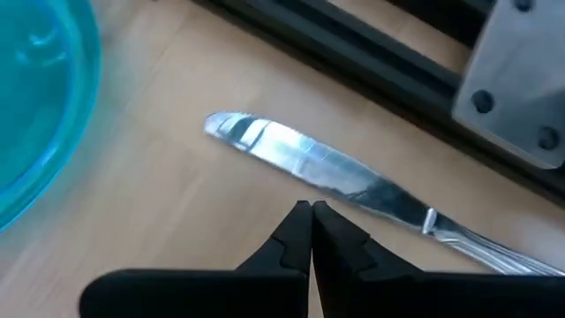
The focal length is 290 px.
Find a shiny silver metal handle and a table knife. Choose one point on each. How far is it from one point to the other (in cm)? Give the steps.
Shiny silver metal handle: at (508, 261), depth ≈ 12.9 cm
Table knife: at (263, 138), depth ≈ 12.9 cm
Offset across the image ≈ 12.5 cm
Depth offset = 12.9 − 12.9 = 0.0 cm
Distance = √(offset across the image² + depth offset²) = √(12.5² + 0.0²) = 12.5 cm
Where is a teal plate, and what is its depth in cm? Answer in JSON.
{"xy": [49, 41], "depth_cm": 12.5}
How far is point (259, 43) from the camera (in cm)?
13.7
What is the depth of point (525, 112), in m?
0.115
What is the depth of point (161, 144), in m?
0.125
